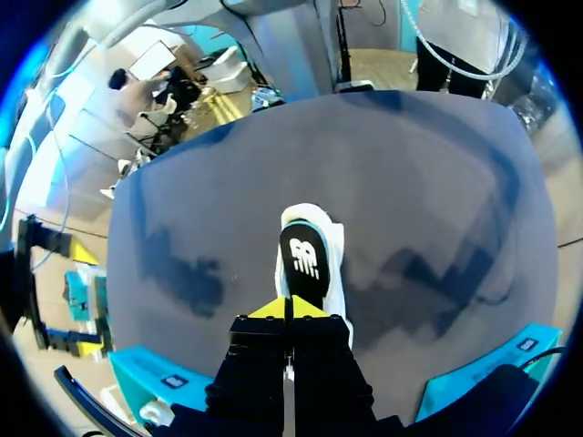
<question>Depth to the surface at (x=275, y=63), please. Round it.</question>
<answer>52 cm</answer>
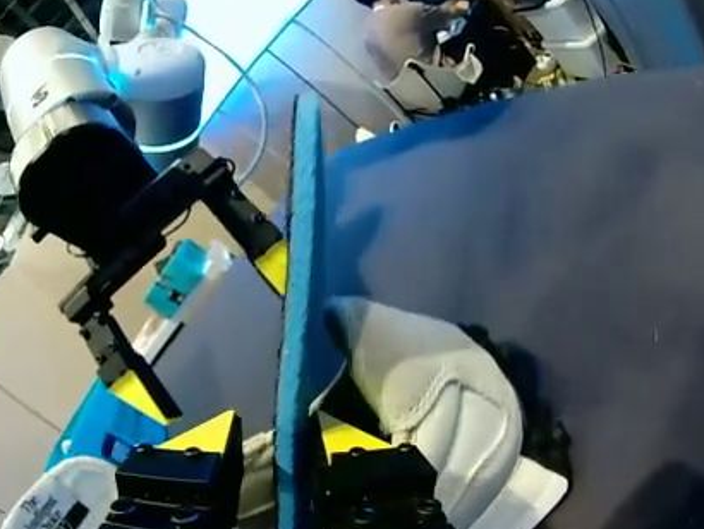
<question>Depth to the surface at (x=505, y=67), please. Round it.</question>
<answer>191 cm</answer>
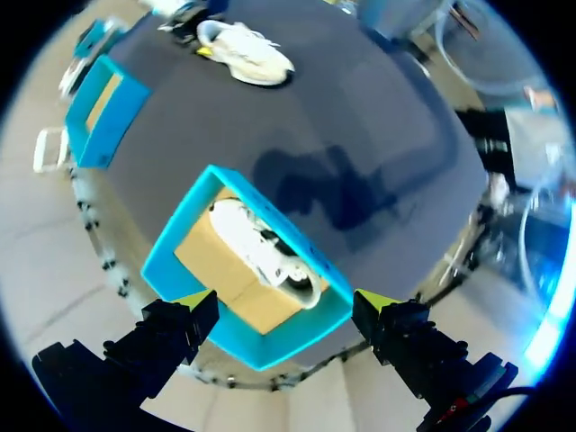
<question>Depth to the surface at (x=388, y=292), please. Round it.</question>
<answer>47 cm</answer>
